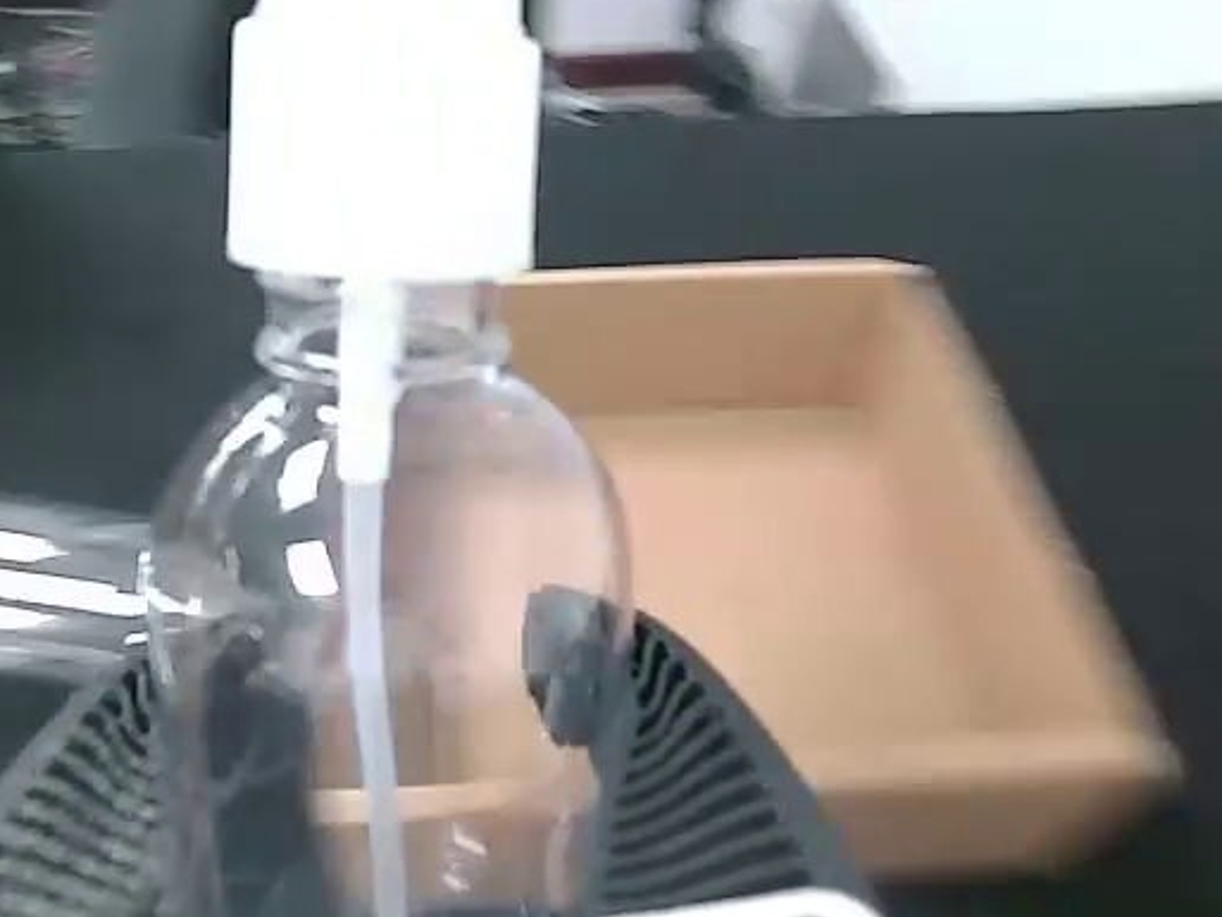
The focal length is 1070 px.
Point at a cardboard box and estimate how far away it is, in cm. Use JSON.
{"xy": [851, 541], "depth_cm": 28.8}
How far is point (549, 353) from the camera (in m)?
0.308
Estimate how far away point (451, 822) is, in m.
0.095
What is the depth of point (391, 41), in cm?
8.2
